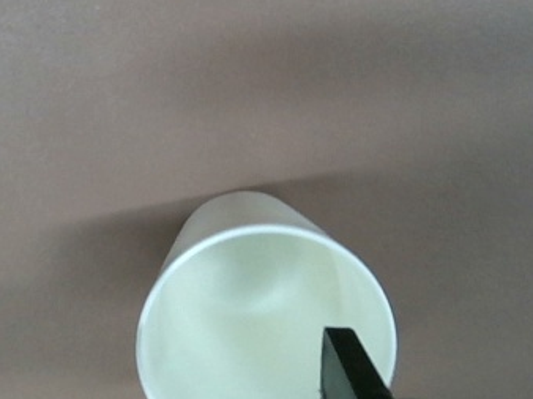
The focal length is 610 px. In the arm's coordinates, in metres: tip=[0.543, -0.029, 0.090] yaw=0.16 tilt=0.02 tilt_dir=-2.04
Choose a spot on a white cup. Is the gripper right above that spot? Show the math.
White cup: at (249, 287)
Spot straight below the gripper: (147, 327)
Gap right in the picture ≈ 0.038 m
Gap up in the picture ≈ -0.015 m, after correcting for the viewing angle (in raw pixels, the point is above the landing spot)
Picture right, in the arm's axes = (cos(yaw), sin(yaw)) = (cos(0.16), sin(0.16)) = (0.987, 0.159)
Picture up, in the arm's axes = (-sin(yaw), cos(yaw)) = (-0.159, 0.987)
Move = gap right × picture right + gap up × picture up = 0.038 × (0.987, 0.159) + (-0.015) × (-0.159, 0.987) = (0.040, -0.009) m
New position = tip + move = (0.543, -0.029) + (0.040, -0.009) = (0.583, -0.038) m
Length of the move = √(0.040² + (-0.009)²) = 0.041 m
Lined up (within 0.02 m)? 0.041 ≥ 0.02, so no
